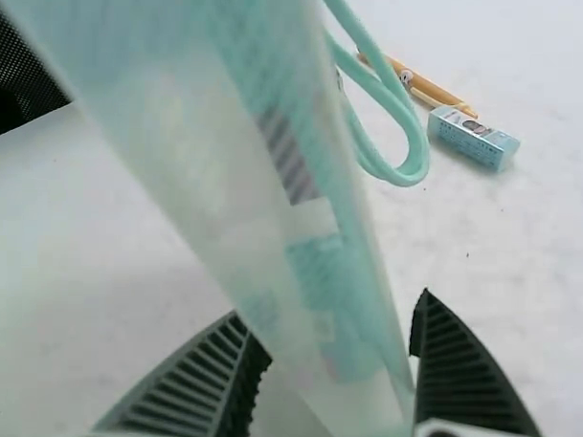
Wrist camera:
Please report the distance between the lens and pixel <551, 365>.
16.7cm
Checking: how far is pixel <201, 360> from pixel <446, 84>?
26.0cm
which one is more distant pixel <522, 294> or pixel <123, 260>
pixel <123, 260>
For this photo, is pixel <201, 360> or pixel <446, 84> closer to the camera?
pixel <201, 360>
